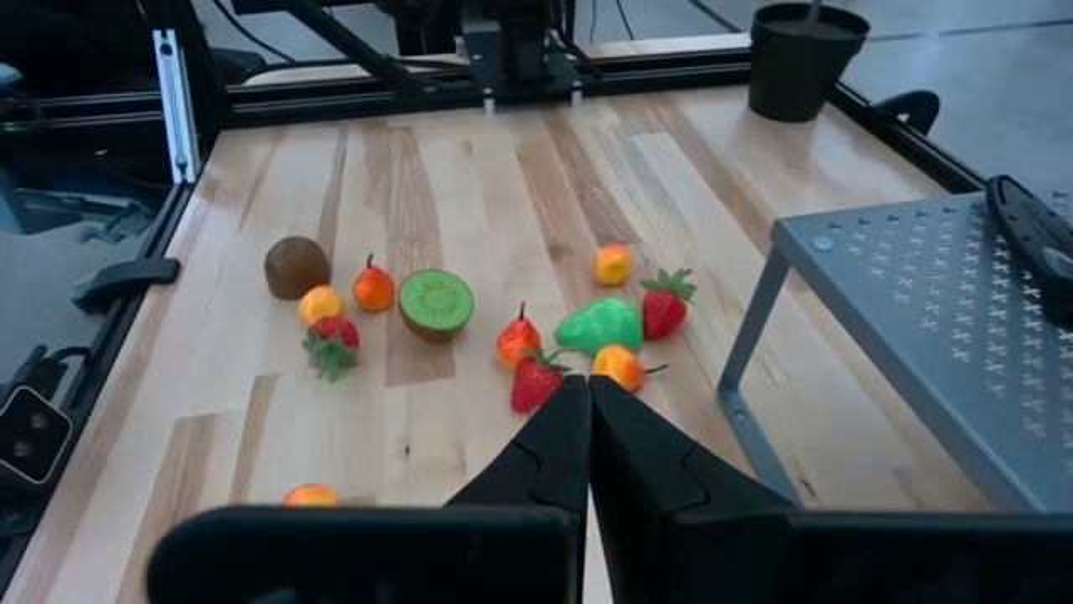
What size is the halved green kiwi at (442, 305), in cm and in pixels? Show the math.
True size ≈ 5.1 cm
Opposite edges: (398, 305), (473, 305)
Size in pixels = 473 − 398 = 75 px
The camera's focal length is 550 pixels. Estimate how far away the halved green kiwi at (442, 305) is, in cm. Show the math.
Distance from the camera = focal length × true size ÷ size in pixels = 550 × 5.1 ÷ 75 = 37.4 cm
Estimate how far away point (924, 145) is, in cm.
56.3
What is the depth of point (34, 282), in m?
1.593
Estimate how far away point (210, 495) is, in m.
0.303
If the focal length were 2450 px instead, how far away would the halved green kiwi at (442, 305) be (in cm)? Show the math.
Distance from the camera = focal length × true size ÷ size in pixels = 2450 × 5.1 ÷ 75 = 166.6 cm
